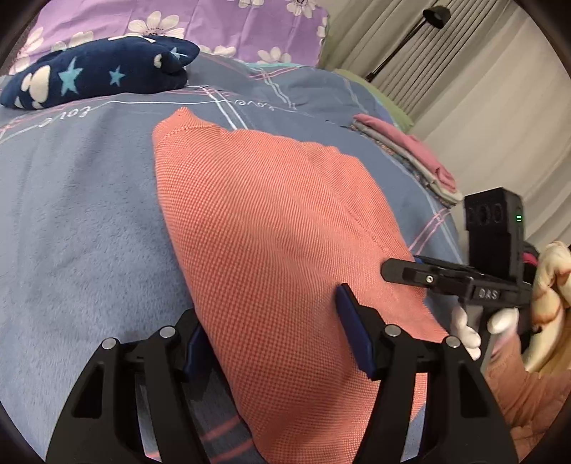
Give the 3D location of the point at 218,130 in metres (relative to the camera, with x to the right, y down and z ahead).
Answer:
(-0.046, -0.073, 0.140)

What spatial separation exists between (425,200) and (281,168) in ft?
0.997

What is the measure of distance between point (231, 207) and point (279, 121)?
0.618ft

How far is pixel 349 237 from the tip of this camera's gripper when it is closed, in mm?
58

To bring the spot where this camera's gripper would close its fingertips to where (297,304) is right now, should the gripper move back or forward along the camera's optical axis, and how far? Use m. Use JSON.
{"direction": "back", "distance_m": 0.040}

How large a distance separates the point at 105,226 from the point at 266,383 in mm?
112

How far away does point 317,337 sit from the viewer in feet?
0.281

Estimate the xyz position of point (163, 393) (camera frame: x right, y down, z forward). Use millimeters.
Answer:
(-34, 46, 42)

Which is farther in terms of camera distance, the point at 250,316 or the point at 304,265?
the point at 304,265

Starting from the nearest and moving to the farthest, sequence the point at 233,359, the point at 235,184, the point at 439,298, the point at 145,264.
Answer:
the point at 233,359
the point at 145,264
the point at 235,184
the point at 439,298

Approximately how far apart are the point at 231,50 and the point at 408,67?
965 mm

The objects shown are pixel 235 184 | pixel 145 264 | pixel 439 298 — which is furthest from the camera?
pixel 439 298

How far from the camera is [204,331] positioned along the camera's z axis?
0.262 ft

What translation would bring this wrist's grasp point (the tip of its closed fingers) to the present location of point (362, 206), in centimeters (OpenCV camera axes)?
(6.7, -5.6, 4.3)

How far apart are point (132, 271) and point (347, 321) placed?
107mm

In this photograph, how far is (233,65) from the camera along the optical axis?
0.513 m

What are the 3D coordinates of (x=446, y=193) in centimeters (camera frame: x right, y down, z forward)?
(37.0, -8.7, 38.2)

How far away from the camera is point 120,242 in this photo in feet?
0.299

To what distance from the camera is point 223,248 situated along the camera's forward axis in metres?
0.090

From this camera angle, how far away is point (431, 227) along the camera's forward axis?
0.287 metres

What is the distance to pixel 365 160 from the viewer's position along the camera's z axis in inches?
11.07

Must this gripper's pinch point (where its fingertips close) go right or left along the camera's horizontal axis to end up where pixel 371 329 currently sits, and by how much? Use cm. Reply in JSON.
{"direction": "right", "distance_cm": 3.6}

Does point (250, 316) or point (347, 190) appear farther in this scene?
point (347, 190)

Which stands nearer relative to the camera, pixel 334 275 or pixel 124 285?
pixel 124 285

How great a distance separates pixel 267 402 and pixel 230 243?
68 millimetres

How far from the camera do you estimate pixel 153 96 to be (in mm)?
176

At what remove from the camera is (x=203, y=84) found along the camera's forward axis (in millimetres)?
368
